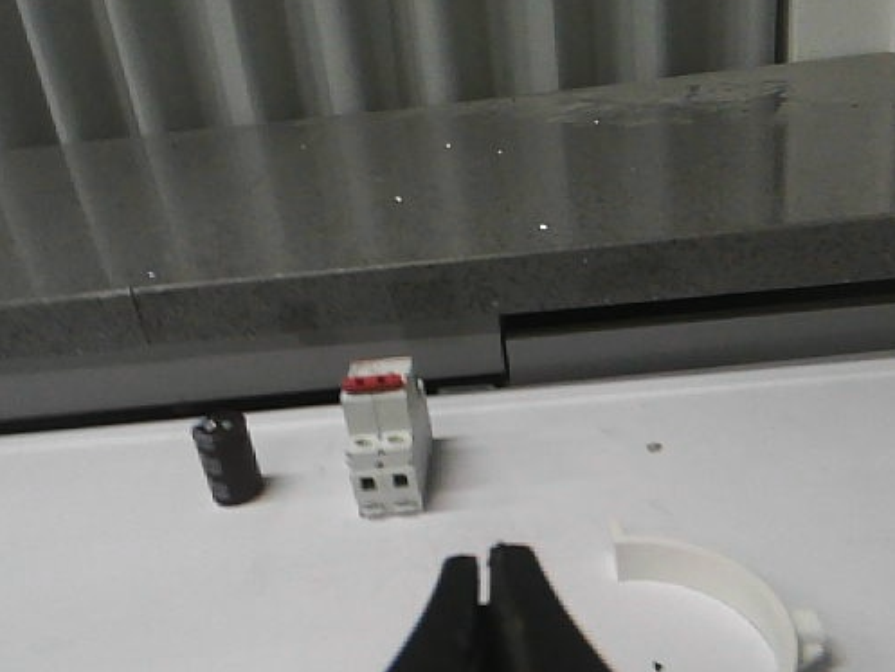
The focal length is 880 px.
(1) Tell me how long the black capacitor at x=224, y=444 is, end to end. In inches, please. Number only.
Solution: 2.1
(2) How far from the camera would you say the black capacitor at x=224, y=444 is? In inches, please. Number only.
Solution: 19.3
